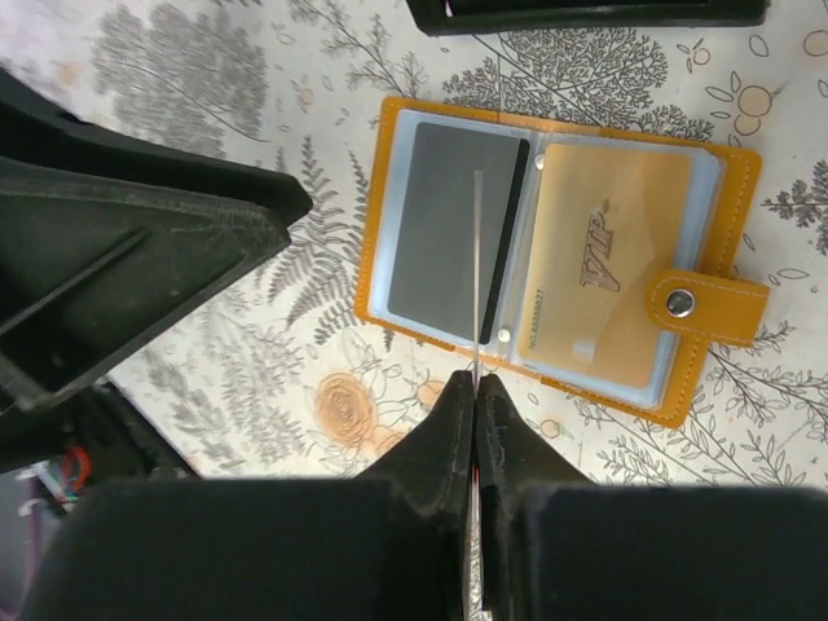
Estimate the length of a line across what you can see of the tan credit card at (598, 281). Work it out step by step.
Actual size: about 8.5 cm
Endpoints: (584, 373), (620, 148)
Size in pixels = sqrt((620 - 584)^2 + (373 - 148)^2) = 228 px
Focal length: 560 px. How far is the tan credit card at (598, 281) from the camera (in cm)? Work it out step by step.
Depth = focal length * actual size / size in pixels = 560 * 8.5 / 228 = 20.9 cm
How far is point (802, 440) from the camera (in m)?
0.20
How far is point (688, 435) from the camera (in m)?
0.21
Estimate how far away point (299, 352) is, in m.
0.30
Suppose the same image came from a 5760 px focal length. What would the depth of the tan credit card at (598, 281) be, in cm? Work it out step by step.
Depth = focal length * actual size / size in pixels = 5760 * 8.5 / 228 = 214.7 cm
